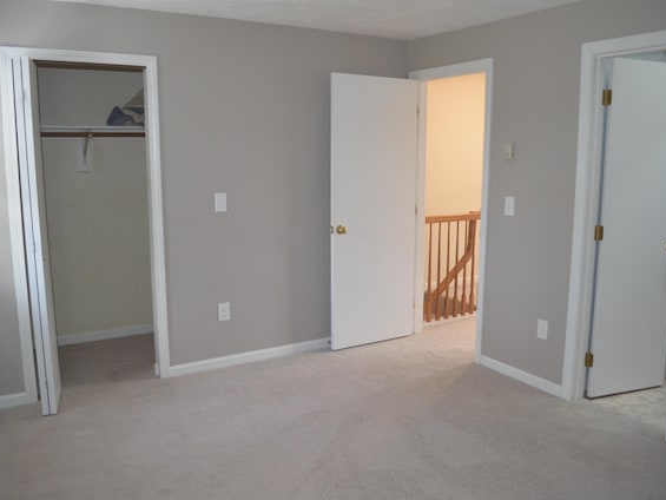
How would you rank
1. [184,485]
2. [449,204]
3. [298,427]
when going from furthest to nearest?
[449,204] > [298,427] > [184,485]

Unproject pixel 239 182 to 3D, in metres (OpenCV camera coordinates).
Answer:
(-0.63, -0.46, 3.96)

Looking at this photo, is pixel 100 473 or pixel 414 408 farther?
pixel 414 408

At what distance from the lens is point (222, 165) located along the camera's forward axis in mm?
3887

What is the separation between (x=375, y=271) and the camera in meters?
4.44

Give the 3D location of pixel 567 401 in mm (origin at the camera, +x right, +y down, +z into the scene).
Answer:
(1407, 908, 3475)

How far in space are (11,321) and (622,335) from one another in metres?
3.62

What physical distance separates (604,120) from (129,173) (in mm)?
3488

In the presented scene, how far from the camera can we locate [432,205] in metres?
6.16

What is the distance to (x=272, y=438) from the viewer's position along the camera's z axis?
120 inches

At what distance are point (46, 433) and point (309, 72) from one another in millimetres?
2801

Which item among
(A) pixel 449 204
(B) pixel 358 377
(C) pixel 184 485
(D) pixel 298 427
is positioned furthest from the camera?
(A) pixel 449 204

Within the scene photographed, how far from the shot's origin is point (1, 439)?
3.06m

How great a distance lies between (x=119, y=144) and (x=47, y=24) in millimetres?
1447

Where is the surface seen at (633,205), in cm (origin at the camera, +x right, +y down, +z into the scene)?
(175, -26, 338)

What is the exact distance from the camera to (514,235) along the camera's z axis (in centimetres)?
377

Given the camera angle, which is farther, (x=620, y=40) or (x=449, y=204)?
(x=449, y=204)

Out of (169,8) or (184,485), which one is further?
(169,8)

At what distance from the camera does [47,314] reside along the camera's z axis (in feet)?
10.7

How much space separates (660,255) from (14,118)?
3.79 meters

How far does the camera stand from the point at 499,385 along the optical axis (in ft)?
12.3

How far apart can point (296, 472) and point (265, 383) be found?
110cm

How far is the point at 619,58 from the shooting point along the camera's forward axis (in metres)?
3.20
